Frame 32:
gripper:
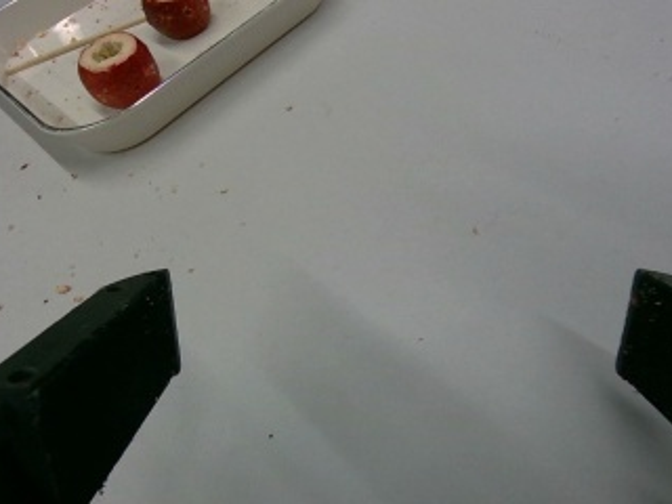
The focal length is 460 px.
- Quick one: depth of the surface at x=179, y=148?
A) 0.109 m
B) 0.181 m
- B
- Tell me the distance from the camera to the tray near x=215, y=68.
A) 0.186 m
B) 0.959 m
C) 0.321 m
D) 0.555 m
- A
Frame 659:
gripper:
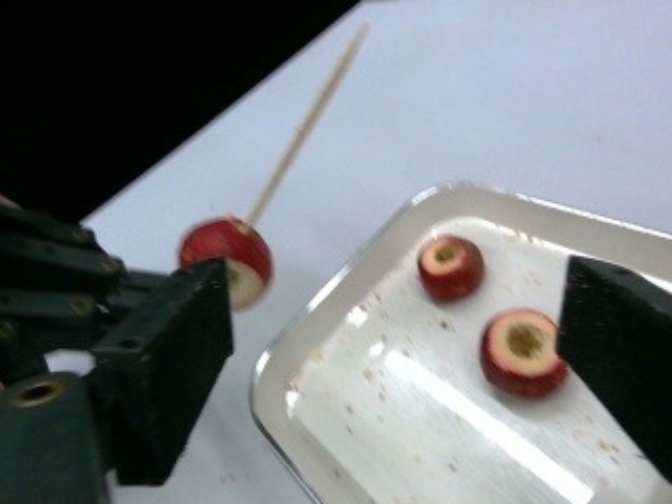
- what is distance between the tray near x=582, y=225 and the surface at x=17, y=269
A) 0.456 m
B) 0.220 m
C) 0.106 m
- B
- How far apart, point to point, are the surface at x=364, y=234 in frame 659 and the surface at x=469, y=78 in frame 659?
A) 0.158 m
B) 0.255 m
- A
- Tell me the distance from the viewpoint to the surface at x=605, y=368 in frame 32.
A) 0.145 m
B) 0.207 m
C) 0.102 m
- C
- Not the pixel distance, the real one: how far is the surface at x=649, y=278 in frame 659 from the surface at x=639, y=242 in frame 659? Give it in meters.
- 0.015 m
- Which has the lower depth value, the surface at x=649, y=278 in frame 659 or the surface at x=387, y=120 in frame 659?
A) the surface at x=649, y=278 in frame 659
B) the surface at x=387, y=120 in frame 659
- A
